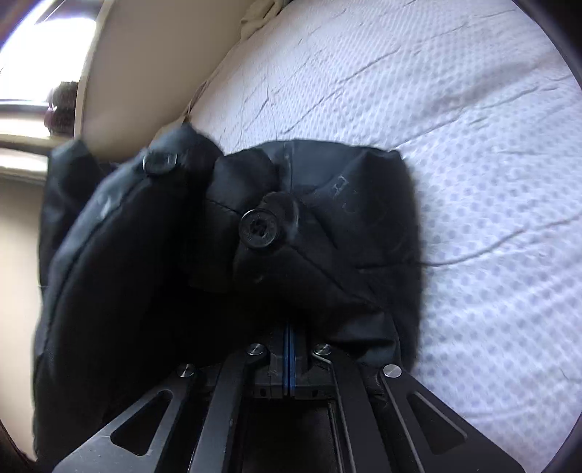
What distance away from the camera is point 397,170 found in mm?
92

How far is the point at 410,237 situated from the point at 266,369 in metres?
0.079

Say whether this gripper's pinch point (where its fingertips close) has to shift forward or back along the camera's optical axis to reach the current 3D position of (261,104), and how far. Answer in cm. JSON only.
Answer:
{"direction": "forward", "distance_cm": 9.5}

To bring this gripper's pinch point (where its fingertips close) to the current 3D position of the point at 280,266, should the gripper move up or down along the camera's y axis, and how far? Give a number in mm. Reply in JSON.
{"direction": "up", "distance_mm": 31}

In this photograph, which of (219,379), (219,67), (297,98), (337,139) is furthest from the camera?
(219,67)

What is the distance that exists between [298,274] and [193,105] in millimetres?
831

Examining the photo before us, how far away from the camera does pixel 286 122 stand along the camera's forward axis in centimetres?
17.6

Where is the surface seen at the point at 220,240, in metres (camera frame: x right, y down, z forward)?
(-0.028, -0.004, 0.089)

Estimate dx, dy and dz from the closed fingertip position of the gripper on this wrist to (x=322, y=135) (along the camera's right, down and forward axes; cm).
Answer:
(2.2, -11.4, 0.9)

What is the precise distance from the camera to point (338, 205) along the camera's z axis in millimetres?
95

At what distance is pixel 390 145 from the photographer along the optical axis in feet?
0.325

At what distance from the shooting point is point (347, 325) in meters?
0.084

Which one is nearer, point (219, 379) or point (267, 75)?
point (219, 379)

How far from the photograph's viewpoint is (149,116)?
66.0 cm

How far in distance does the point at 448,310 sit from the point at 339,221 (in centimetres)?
6.1

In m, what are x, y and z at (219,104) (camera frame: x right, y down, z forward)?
(-0.145, -0.308, 0.389)

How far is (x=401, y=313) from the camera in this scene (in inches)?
3.35

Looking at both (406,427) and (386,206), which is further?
(386,206)

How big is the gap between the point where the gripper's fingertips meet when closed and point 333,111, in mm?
134

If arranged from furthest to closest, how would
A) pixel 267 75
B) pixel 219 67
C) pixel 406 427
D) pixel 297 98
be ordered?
pixel 219 67 → pixel 267 75 → pixel 297 98 → pixel 406 427

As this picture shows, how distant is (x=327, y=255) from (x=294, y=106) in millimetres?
156

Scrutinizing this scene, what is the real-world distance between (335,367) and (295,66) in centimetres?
26.1

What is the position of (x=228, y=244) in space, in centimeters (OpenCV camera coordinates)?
(-2.4, -0.2, 8.8)

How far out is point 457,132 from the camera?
0.235ft

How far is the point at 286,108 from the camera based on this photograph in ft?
0.589

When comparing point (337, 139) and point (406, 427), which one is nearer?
point (406, 427)
